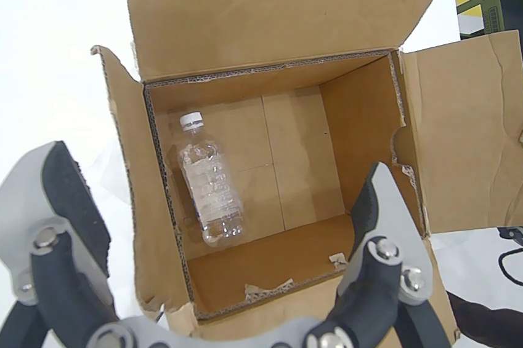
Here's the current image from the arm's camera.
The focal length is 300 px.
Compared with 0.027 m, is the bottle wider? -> yes
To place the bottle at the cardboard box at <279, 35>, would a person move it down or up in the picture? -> up
